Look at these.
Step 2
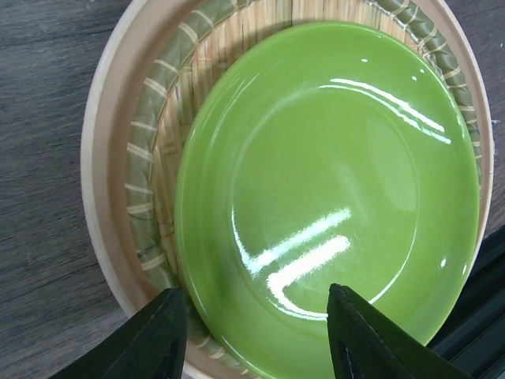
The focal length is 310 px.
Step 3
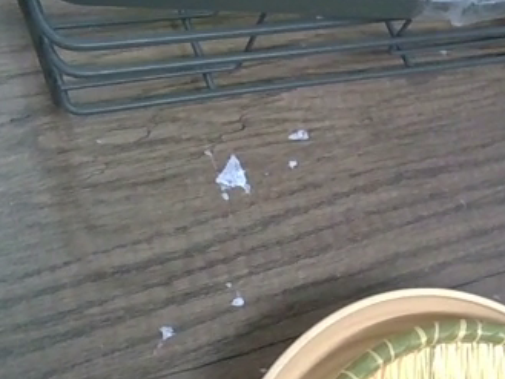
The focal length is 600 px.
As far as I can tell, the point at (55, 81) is 0.245 meters from the camera.
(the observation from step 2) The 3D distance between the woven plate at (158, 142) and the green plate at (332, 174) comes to 0.075 meters.
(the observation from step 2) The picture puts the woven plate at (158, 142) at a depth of 0.104 meters.
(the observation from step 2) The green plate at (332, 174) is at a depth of 0.138 meters.
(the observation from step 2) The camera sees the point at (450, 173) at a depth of 0.156 meters.
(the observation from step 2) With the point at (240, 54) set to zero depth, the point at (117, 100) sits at -0.020 meters.
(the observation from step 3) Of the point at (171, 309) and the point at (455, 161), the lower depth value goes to the point at (171, 309).
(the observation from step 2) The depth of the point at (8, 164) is 0.111 meters.
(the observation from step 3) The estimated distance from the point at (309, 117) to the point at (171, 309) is 0.120 meters.
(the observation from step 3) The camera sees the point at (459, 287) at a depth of 0.286 meters.
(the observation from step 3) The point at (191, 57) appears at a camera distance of 0.293 meters.
